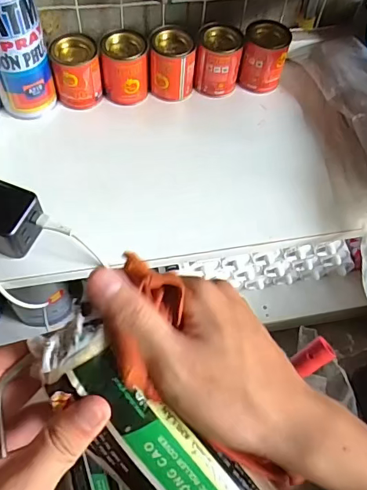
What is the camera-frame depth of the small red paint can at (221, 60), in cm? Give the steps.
Edge pixels: (221, 23), (214, 97)
Real size across the line of sight ≈ 9.2 cm
Apparent size = √((221 - 214)² + (97 - 23)²) = 74 px
Focal length ≈ 440 px
Depth = focal length · real size / apparent size = 440 · 9.2 / 74 = 54.7 cm
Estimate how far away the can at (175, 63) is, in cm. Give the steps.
Edge pixels: (172, 25), (172, 101)
Real size across the line of sight ≈ 9.3 cm
Apparent size = 101 - 25 = 76 px
Depth = focal length · real size / apparent size = 440 · 9.3 / 76 = 53.8 cm
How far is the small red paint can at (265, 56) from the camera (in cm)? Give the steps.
Edge pixels: (273, 20), (254, 93)
Real size across the line of sight ≈ 9.4 cm
Apparent size = √((273 - 254)² + (93 - 20)²) = 75 px
Depth = focal length · real size / apparent size = 440 · 9.4 / 75 = 55.1 cm
